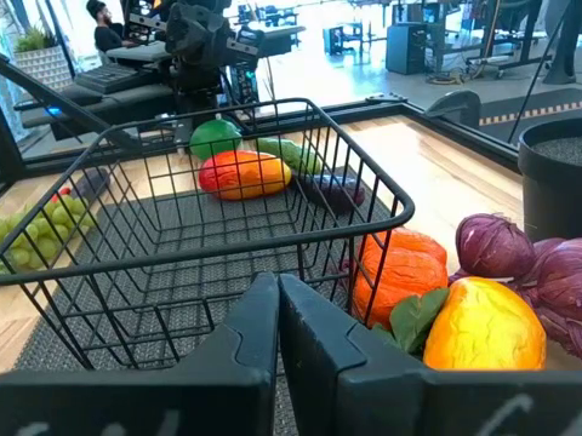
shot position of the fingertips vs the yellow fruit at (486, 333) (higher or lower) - Higher.
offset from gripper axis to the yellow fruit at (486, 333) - 12.0 centimeters right and 7.5 centimeters down.
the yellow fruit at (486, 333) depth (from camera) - 20.9 centimeters.
